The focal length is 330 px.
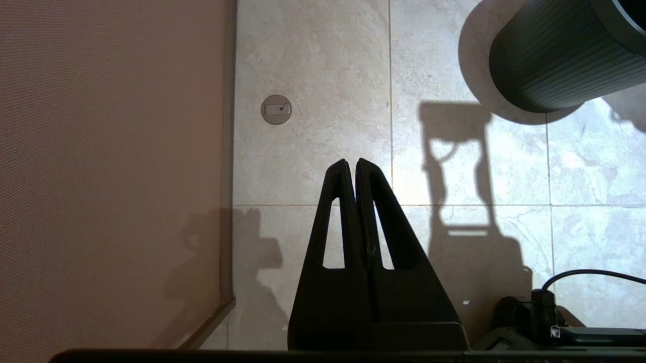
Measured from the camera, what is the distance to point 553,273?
1.989ft

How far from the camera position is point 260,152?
62.6 cm

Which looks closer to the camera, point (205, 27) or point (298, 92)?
point (205, 27)

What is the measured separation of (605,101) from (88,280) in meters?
0.88

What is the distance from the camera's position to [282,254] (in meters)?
0.61

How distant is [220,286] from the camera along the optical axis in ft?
1.88

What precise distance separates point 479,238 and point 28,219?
0.64 m

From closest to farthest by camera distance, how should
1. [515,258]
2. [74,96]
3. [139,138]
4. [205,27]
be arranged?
[74,96] → [139,138] → [205,27] → [515,258]

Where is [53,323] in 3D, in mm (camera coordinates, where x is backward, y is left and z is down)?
(-249, 202, 107)

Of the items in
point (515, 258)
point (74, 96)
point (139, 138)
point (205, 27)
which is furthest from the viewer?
point (515, 258)

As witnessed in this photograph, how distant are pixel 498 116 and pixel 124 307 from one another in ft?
2.21

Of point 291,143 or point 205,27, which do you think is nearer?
point 205,27

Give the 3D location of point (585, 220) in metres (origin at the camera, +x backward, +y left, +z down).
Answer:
(-0.612, -0.510, 0.068)

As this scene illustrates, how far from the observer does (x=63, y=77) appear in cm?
24.8

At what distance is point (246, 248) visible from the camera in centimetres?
61.5

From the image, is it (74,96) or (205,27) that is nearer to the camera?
(74,96)

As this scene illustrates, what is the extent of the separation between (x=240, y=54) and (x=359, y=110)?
0.26 m

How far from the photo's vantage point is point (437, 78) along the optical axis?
635 mm

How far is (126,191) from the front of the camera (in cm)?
32.5

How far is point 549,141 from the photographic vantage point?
623 millimetres

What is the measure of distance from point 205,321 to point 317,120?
1.322 feet

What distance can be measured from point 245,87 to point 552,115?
0.60 meters

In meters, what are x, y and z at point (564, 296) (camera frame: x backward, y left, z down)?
(-0.603, -0.464, 0.211)
